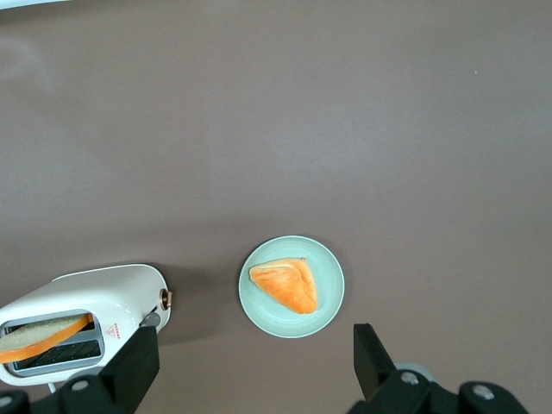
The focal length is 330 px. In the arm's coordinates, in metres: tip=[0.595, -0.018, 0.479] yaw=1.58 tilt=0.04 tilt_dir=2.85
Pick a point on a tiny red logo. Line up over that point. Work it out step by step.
Tiny red logo: pixel (114, 331)
Where the gripper would land: (273, 213)
Gap right in the picture ≈ -0.235 m
Gap up in the picture ≈ -0.154 m
Picture right, in the arm's axes = (cos(yaw), sin(yaw)) = (cos(1.58), sin(1.58)) = (-0.009, 1.000)
Picture up, in the arm's axes = (-sin(yaw), cos(yaw)) = (-1.000, -0.009)
Move = gap right × picture right + gap up × picture up = -0.235 × (-0.009, 1.000) + (-0.154) × (-1.000, -0.009) = (0.156, -0.234) m
New position = tip + move = (0.595, -0.018) + (0.156, -0.234) = (0.751, -0.252) m
Distance to move = √(0.156² + (-0.234)²) = 0.281 m
Lined up to begin with (within 0.02 m)? 0.281 ≥ 0.02, so no
